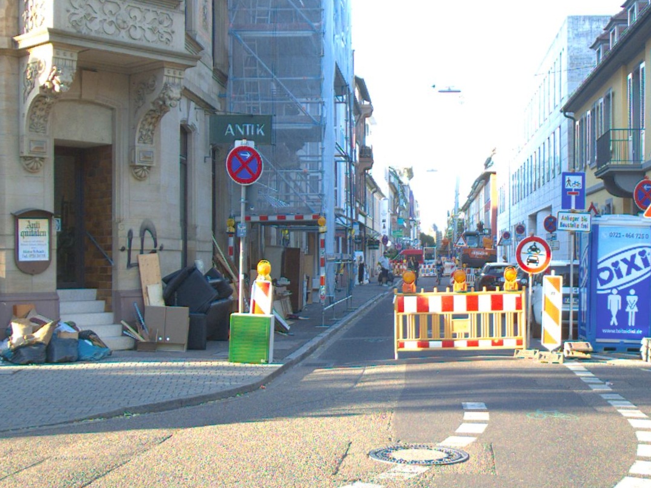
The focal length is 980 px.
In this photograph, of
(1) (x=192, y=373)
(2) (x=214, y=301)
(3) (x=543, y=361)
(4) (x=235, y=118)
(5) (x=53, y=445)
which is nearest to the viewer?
(5) (x=53, y=445)

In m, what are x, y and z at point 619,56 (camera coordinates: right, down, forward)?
(9.55, -5.80, 31.23)

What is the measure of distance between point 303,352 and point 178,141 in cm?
453

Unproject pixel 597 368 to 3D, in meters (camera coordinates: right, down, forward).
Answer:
(3.95, 1.72, 13.98)

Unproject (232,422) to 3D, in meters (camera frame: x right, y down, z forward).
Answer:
(-0.90, 1.64, 9.59)

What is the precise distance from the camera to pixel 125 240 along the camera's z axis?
16757mm

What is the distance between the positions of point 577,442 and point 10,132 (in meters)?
10.5

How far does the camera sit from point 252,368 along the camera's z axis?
14044 mm

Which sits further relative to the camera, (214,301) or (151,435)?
(214,301)

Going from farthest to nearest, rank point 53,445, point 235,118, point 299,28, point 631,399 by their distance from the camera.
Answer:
1. point 299,28
2. point 235,118
3. point 631,399
4. point 53,445

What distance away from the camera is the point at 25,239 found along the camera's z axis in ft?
50.9

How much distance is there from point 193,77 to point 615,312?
916cm

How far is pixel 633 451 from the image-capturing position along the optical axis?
25.4 feet

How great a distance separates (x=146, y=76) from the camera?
16583 millimetres

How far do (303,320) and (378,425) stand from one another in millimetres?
15353

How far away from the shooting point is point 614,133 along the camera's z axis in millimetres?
33526

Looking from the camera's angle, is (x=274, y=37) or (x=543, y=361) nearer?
(x=543, y=361)

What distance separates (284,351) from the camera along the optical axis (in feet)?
54.4

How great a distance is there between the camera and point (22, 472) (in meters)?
7.40

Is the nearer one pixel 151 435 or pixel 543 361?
pixel 151 435

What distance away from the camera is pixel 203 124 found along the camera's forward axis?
20.3 metres

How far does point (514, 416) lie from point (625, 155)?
2434 cm

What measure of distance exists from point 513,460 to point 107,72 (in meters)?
11.2
